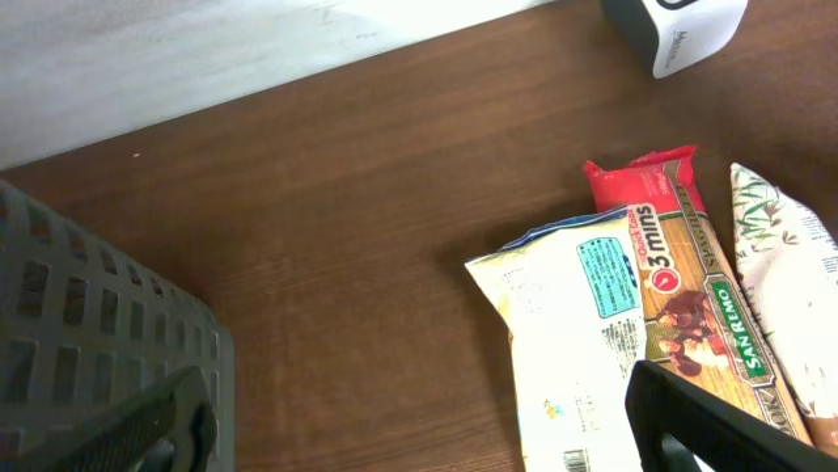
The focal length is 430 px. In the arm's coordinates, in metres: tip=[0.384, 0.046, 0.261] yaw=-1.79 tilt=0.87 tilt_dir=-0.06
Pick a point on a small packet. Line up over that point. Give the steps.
Small packet: pixel (557, 281)
Where the gripper would land: (478, 410)
Gap right in the image ≈ 0.065 m
Gap up in the image ≈ 0.092 m
Image right, in the arm's axes = (cos(yaw), sin(yaw)) = (cos(-1.79), sin(-1.79)) = (-0.217, -0.976)
Image up, in the arm's axes = (-sin(yaw), cos(yaw)) = (0.976, -0.217)
Move = gap right × image right + gap up × image up = 0.065 × (-0.217, -0.976) + 0.092 × (0.976, -0.217) = (0.076, -0.083) m
Goal = tip + move = (0.384, 0.046) + (0.076, -0.083) = (0.460, -0.037) m
Length of the move = √(0.076² + (-0.083)²) = 0.113 m
Lined up before moving (within 0.02 m)? 0.113 ≥ 0.02, so no
